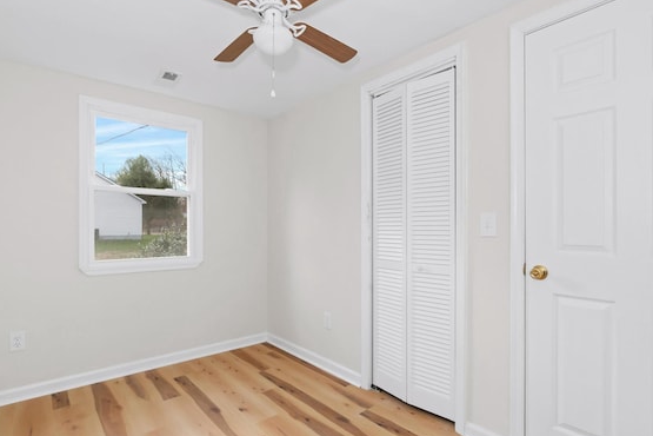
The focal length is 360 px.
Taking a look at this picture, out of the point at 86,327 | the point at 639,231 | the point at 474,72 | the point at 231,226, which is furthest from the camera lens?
the point at 231,226

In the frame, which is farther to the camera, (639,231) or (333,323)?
(333,323)

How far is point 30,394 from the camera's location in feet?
8.24

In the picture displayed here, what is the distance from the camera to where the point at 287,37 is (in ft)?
4.82

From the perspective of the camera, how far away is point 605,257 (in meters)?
1.69

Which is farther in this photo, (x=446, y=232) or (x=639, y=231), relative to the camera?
(x=446, y=232)

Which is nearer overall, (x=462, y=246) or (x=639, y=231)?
(x=639, y=231)

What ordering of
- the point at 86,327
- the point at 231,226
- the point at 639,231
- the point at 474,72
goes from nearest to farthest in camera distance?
1. the point at 639,231
2. the point at 474,72
3. the point at 86,327
4. the point at 231,226

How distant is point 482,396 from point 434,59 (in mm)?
2022

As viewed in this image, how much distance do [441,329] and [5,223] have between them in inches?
120

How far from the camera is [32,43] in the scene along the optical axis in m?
2.27

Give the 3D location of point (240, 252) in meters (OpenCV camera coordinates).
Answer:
(-0.89, 0.36, 3.72)

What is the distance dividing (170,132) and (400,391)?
9.47ft

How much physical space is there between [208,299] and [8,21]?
97.9 inches

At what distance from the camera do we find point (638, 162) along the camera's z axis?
5.24 ft

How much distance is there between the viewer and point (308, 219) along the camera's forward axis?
3.37m

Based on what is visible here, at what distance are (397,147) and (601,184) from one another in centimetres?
120

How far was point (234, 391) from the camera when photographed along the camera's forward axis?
2670mm

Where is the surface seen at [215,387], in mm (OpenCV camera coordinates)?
(-849, 1294, 2746)

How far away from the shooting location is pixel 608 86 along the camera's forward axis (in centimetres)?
167

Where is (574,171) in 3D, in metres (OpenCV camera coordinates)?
(1.17, -0.22, 1.77)

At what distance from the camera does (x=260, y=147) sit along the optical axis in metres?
3.89

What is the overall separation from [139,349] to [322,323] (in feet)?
5.19
